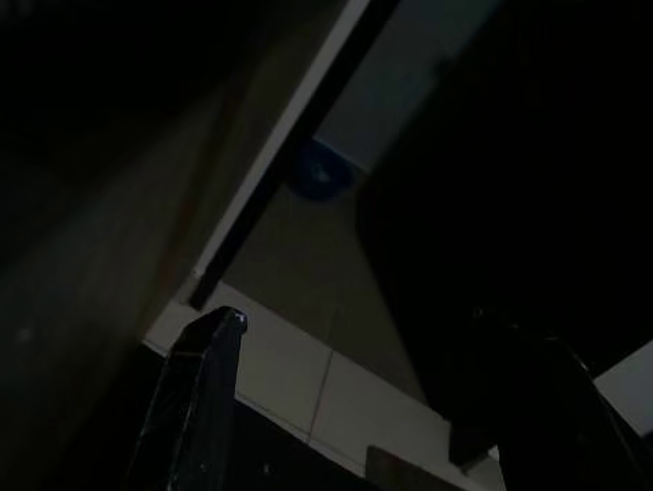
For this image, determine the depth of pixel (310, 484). about 0.943 m
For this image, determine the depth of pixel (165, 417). about 0.074 m
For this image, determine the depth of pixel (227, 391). about 0.097 m
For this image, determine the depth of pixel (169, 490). about 0.067 m
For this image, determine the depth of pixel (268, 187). about 0.952 m
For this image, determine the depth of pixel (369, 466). about 1.074 m
